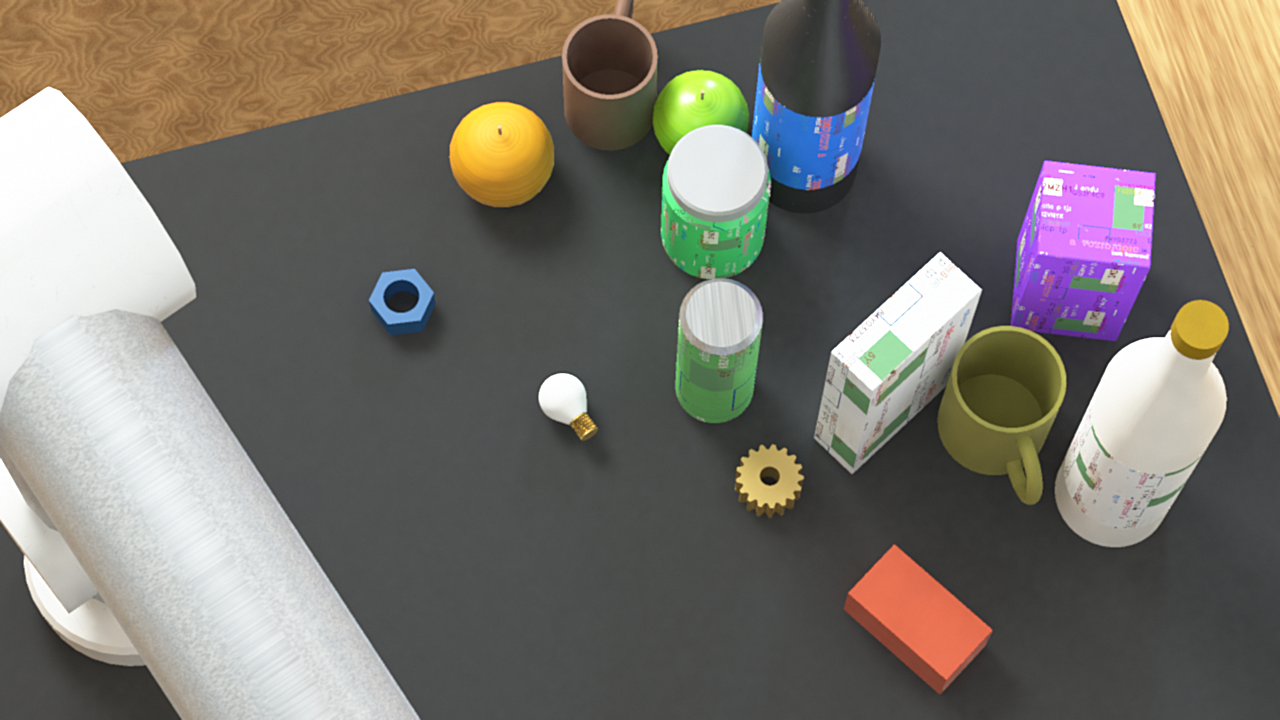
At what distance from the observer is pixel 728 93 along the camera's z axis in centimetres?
184.9

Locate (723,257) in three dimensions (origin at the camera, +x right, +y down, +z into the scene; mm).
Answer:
(57, -70, 1820)

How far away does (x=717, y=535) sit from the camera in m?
1.792

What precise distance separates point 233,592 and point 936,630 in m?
0.728

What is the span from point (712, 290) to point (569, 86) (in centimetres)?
21.3

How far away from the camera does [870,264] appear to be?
1.865 m

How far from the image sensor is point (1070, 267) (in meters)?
1.741

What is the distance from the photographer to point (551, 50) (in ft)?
8.590

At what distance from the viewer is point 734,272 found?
185.0 cm

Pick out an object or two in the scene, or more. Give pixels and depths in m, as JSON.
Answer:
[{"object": "box", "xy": [895, 362], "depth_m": 1.667}, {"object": "can", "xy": [717, 350], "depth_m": 1.698}]

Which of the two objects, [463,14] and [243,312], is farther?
[463,14]

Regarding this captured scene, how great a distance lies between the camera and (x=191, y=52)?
7.977ft

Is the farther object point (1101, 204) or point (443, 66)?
point (443, 66)

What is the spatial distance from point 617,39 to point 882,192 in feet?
0.704

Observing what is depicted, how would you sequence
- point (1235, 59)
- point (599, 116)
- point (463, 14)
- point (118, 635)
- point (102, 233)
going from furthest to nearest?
point (1235, 59), point (463, 14), point (599, 116), point (118, 635), point (102, 233)

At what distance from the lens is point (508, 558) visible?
1.785 metres

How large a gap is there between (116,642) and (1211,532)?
2.381ft

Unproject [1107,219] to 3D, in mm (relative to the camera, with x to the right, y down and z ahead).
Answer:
(303, -91, 1738)
